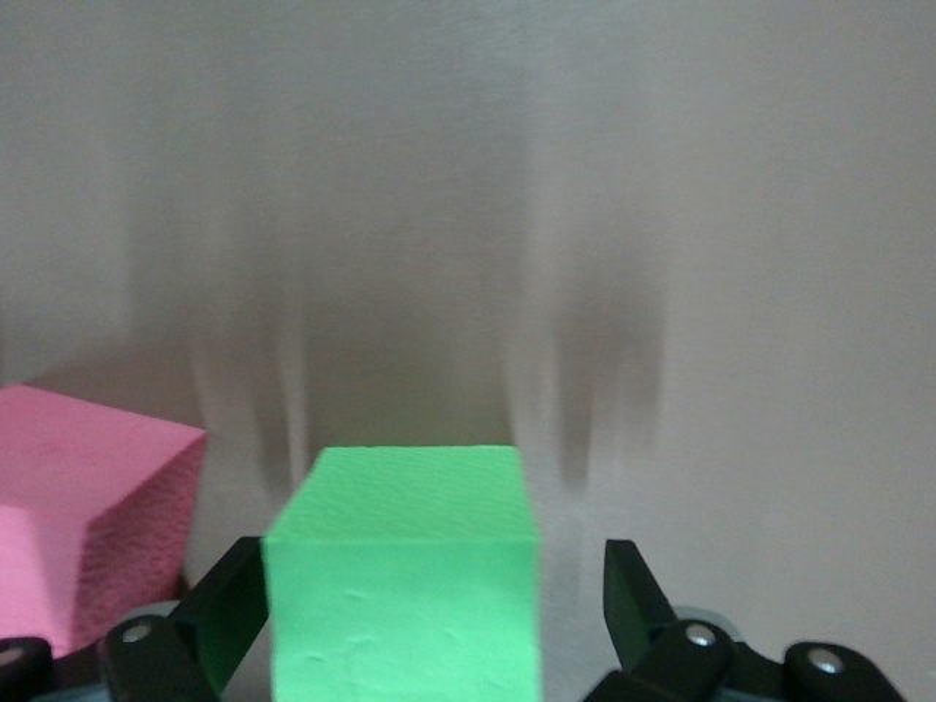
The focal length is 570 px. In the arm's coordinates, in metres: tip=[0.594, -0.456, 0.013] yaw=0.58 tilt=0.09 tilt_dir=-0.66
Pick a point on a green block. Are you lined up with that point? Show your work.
Green block: pixel (402, 585)
Spot straight below the gripper: (437, 571)
Offset right in the picture ≈ -0.005 m
Offset up in the picture ≈ 0.025 m (as if seen from straight overhead; perspective puts the point's pixel below the landing spot)
Picture right, in the arm's axes = (cos(yaw), sin(yaw)) = (cos(0.58), sin(0.58)) = (0.836, 0.548)
Picture up, in the arm's axes = (-sin(yaw), cos(yaw)) = (-0.548, 0.836)
Move = offset right · picture right + offset up · picture up = -0.005 · (0.836, 0.548) + 0.025 · (-0.548, 0.836) = (-0.018, 0.018) m
Target = tip + move = (0.594, -0.456) + (-0.018, 0.018) = (0.576, -0.438) m
Length of the move = √((-0.018)² + 0.018²) = 0.025 m
Lined up (within 0.02 m)? 0.025 ≥ 0.02, so no
